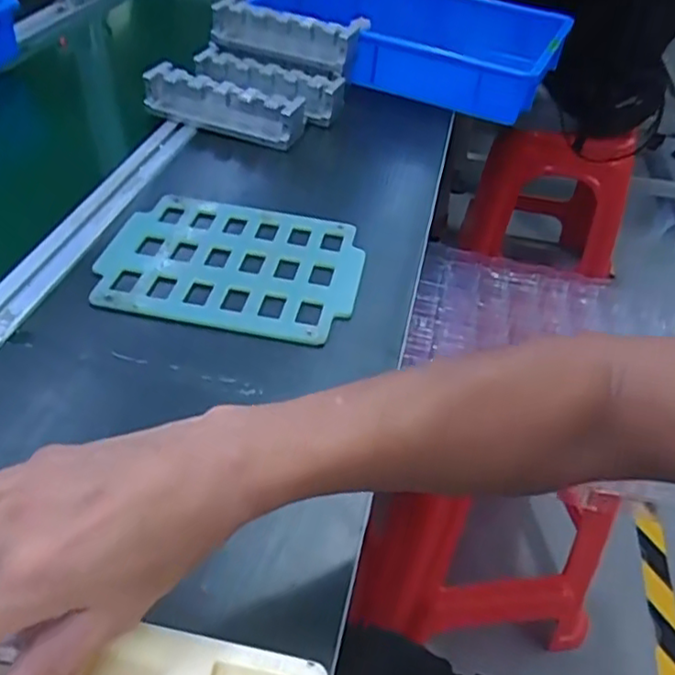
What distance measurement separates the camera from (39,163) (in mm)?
1086

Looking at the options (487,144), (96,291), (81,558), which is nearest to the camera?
(81,558)

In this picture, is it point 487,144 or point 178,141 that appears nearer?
point 178,141

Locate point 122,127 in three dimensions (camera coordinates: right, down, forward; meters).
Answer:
(-0.415, -0.404, 1.277)

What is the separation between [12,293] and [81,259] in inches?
2.74

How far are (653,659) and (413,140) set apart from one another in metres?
0.959

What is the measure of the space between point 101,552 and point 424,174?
23.98 inches

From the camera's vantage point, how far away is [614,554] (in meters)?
1.191

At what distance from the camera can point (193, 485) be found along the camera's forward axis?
281 millimetres

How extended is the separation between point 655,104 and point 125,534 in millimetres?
1550

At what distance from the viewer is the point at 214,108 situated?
0.799m

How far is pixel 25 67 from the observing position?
106.9 cm

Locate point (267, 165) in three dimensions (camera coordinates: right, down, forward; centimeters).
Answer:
(-8.5, -20.7, 79.7)

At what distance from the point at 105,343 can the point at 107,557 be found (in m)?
0.277

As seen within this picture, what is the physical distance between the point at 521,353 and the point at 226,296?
30.0 cm

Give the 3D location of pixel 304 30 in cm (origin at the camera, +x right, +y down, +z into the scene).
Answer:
(-4.2, -39.6, 85.3)

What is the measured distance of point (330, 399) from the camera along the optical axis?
1.071 ft

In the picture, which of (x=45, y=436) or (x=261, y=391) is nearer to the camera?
(x=45, y=436)

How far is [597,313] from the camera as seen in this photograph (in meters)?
0.952

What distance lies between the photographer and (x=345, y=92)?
0.896 m

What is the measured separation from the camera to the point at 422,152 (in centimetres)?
81.0

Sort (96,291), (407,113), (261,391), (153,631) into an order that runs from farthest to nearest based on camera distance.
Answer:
(407,113) → (96,291) → (261,391) → (153,631)

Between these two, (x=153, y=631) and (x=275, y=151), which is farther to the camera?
(x=275, y=151)
